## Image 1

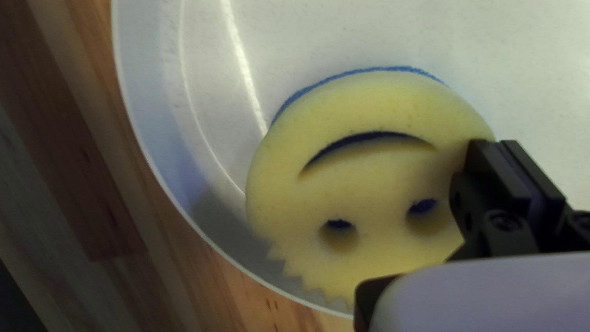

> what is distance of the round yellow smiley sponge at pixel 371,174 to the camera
Around 15.7cm.
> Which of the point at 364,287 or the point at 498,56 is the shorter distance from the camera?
That's the point at 364,287.
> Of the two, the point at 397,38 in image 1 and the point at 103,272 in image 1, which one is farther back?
The point at 103,272 in image 1 is further.
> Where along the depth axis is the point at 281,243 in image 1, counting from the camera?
It's 17.4cm away.
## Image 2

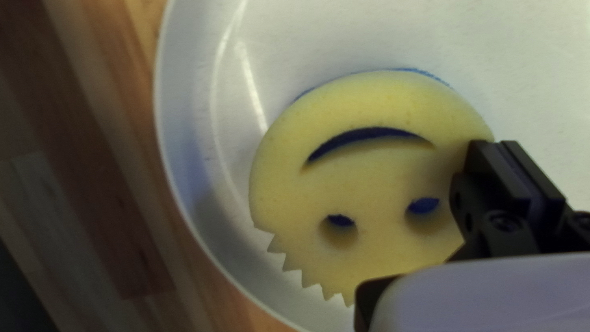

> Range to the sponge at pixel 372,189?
Roughly 16.3cm.
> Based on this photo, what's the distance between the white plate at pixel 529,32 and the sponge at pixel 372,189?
They're about 9.6cm apart.
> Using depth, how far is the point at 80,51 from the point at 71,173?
Somewhere around 6.3cm.
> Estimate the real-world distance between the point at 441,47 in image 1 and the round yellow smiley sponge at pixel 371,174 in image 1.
Looks like 6.4cm.
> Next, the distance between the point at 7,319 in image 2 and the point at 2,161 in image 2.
Estimated: 18.3cm.
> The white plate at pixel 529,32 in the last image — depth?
The camera is 17.3cm from the white plate at pixel 529,32 in the last image.
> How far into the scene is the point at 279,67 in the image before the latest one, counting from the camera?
Depth: 18.3cm.
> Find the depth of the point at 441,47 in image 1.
17.3cm, roughly.
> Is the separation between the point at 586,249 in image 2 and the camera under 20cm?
yes
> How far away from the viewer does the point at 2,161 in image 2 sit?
Roughly 22.5cm.
